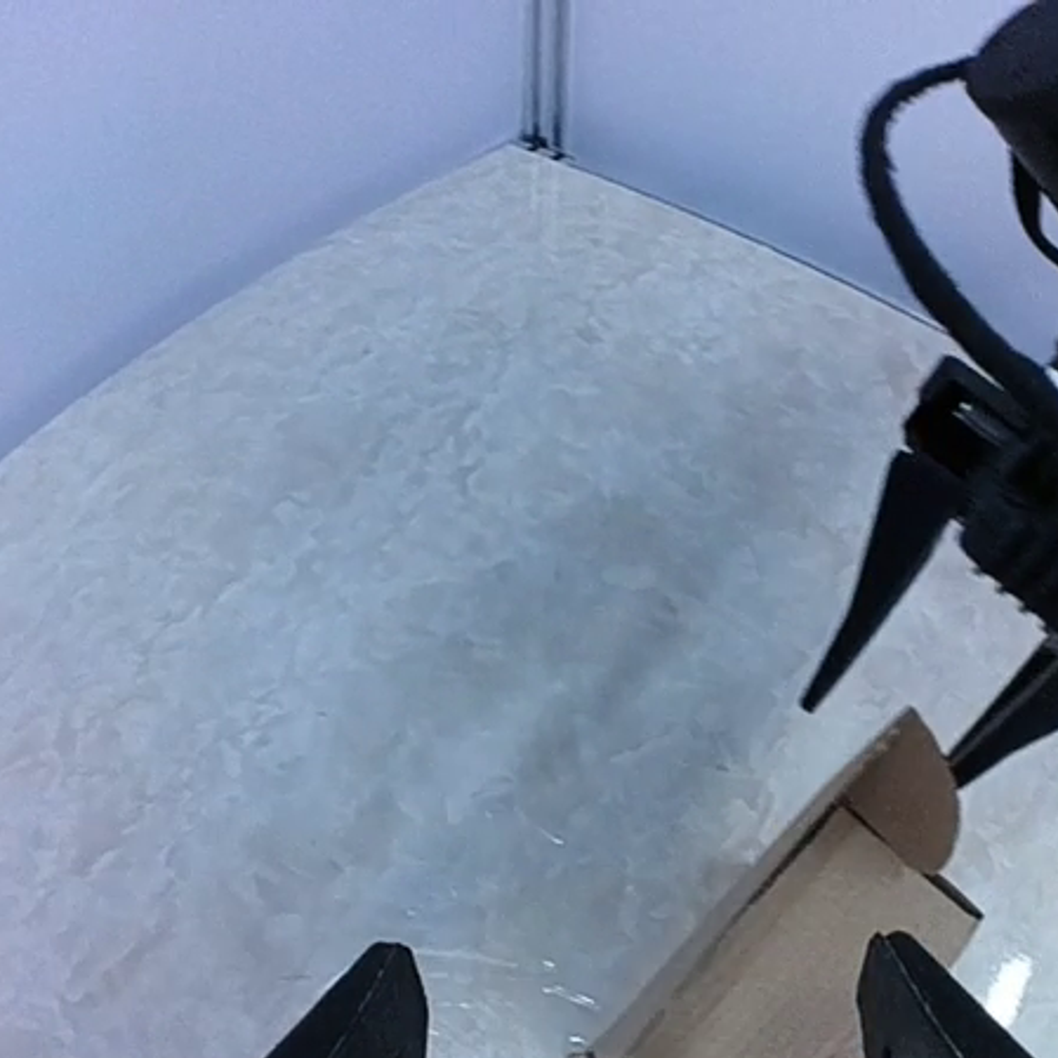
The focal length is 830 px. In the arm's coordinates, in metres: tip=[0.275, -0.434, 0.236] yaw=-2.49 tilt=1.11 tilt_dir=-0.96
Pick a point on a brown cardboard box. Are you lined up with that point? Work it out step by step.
Brown cardboard box: at (738, 1042)
Spot straight below the gripper: (605, 1050)
Offset right in the picture ≈ 0.036 m
Offset up in the picture ≈ 0.001 m
Picture right, in the arm's axes = (cos(yaw), sin(yaw)) = (cos(-2.49), sin(-2.49)) = (-0.795, -0.606)
Picture up, in the arm's axes = (-sin(yaw), cos(yaw)) = (0.606, -0.795)
Move = offset right · picture right + offset up · picture up = 0.036 · (-0.795, -0.606) + 0.001 · (0.606, -0.795) = (-0.028, -0.023) m
Target = tip + move = (0.275, -0.434) + (-0.028, -0.023) = (0.247, -0.457) m
Length of the move = √((-0.028)² + (-0.023)²) = 0.036 m
Lined up (within 0.02 m)? 0.036 ≥ 0.02, so no
